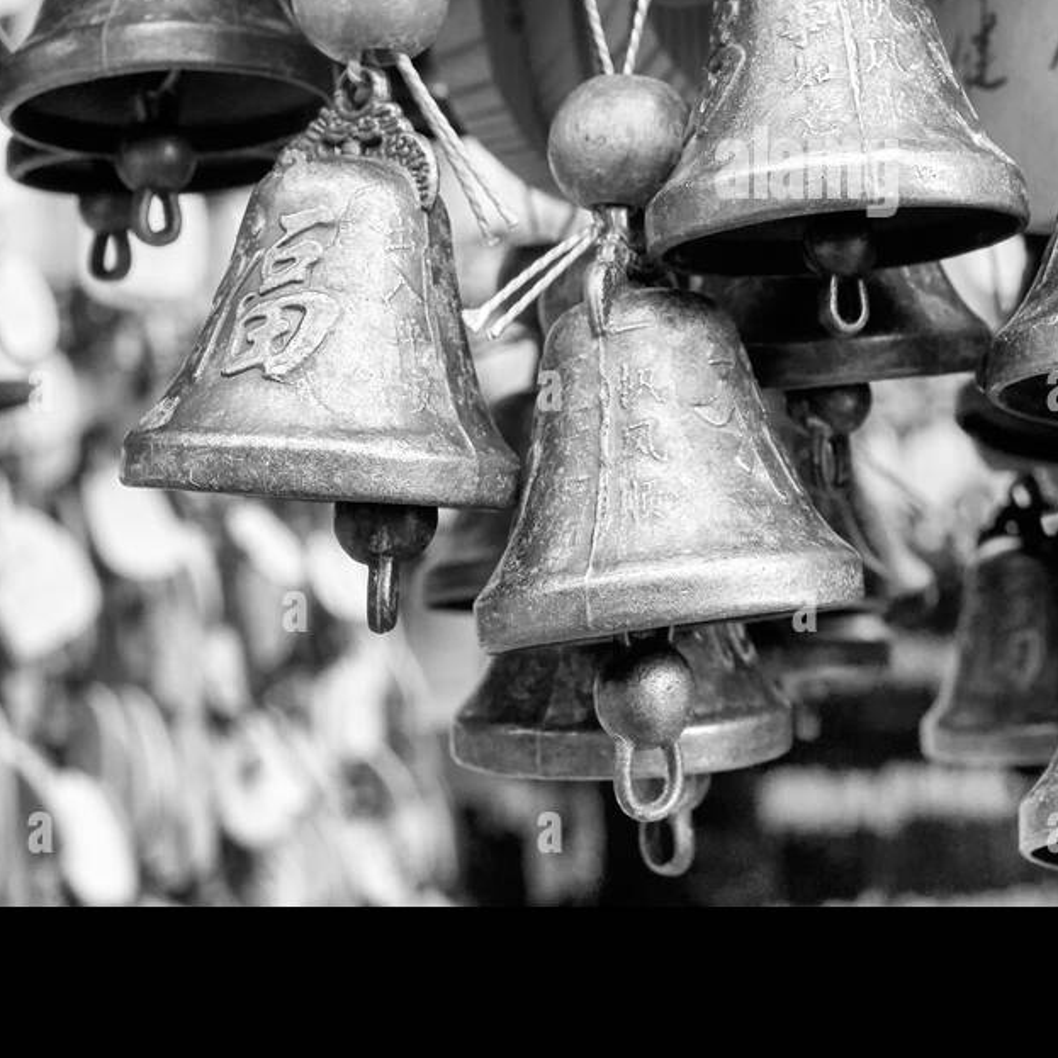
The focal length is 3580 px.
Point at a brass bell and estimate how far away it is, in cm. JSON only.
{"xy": [335, 364], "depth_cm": 33.9}
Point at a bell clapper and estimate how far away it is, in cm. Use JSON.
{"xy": [646, 724], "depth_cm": 33.5}
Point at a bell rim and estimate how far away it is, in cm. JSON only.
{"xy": [318, 469], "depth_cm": 32.9}
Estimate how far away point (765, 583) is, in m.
0.328
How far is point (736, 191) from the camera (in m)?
0.333
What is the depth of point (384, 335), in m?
0.344
